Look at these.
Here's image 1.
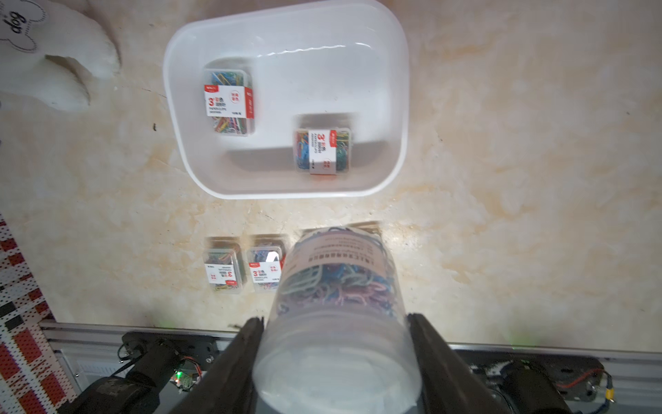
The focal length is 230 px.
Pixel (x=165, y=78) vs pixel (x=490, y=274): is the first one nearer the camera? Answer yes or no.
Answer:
Yes.
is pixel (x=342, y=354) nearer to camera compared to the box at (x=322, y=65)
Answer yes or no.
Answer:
Yes.
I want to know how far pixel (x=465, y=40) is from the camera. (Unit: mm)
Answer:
Around 249 millimetres.
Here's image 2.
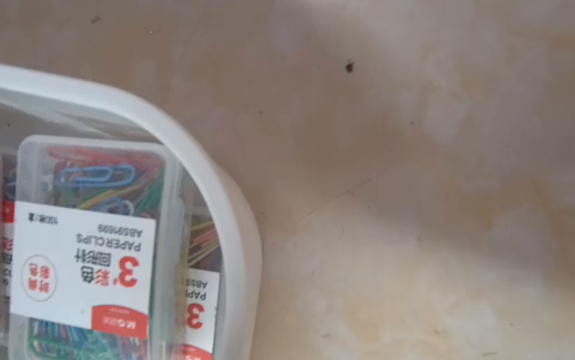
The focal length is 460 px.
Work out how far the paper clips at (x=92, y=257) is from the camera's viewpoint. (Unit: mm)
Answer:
Around 133 millimetres.
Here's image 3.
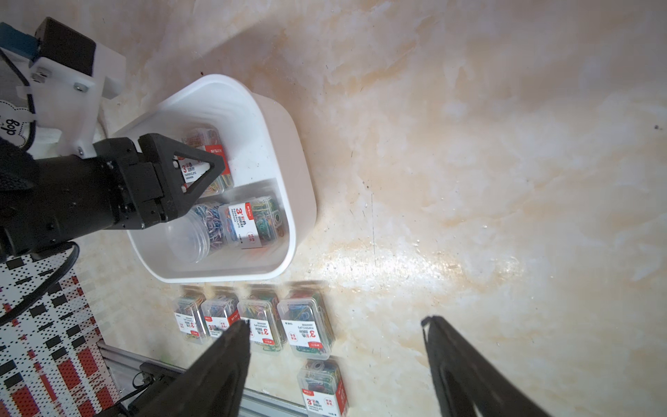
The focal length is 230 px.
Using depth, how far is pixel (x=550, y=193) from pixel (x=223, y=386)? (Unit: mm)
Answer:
Around 227 millimetres.
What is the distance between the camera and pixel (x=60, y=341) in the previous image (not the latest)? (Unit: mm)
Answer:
Around 136 millimetres.
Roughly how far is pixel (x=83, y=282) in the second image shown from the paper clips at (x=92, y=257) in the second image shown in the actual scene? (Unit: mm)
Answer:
Around 8 millimetres.
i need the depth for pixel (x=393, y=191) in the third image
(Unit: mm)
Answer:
Around 216 millimetres.
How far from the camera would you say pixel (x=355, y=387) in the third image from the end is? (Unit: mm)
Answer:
Around 73 millimetres.
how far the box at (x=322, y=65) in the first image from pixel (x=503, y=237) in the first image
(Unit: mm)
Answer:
Around 303 millimetres.
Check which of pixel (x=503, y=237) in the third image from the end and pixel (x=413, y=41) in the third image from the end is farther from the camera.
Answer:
Pixel (x=503, y=237) in the third image from the end.
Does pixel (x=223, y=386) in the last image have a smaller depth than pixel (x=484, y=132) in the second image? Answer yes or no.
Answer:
Yes.
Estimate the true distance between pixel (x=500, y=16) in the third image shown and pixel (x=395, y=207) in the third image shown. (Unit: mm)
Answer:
Around 147 millimetres.
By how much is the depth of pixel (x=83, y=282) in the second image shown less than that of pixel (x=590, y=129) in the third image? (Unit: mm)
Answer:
22 millimetres.
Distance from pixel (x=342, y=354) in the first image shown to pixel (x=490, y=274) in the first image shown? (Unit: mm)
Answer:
Around 327 millimetres.
